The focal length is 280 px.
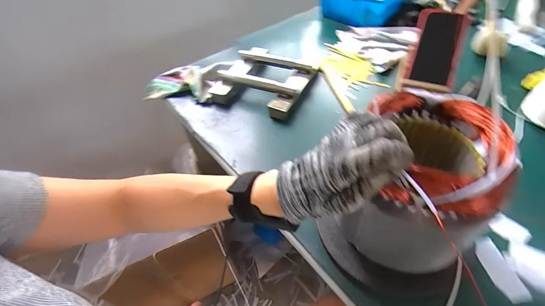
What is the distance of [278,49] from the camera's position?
0.76 m

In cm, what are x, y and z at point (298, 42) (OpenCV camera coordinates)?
(6.8, -29.2, 73.8)

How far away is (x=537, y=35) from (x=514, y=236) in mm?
617

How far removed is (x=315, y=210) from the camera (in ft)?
0.81

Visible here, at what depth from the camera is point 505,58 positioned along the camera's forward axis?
610mm

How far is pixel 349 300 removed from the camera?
0.34 meters

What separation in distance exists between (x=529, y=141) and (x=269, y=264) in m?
0.86

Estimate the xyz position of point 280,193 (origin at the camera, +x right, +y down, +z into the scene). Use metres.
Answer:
(0.008, 0.038, 0.263)

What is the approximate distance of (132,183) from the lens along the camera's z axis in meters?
0.34

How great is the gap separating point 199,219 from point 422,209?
0.24 meters

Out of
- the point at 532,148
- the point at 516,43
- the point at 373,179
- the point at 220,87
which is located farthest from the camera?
the point at 516,43

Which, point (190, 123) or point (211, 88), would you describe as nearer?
point (190, 123)

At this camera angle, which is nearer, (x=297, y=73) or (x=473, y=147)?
(x=473, y=147)

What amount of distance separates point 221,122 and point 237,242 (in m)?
0.66

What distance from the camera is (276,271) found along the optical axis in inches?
41.20

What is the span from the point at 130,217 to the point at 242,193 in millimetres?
144

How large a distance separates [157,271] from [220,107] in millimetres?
460

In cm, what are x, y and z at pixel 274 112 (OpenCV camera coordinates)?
(0.3, -7.7, 53.2)

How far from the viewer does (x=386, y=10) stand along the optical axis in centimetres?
75.2

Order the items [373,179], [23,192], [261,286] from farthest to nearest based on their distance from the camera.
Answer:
[261,286], [23,192], [373,179]

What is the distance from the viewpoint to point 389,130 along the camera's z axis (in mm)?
219

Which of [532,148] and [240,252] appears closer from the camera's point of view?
[532,148]

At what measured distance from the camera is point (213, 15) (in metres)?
1.33
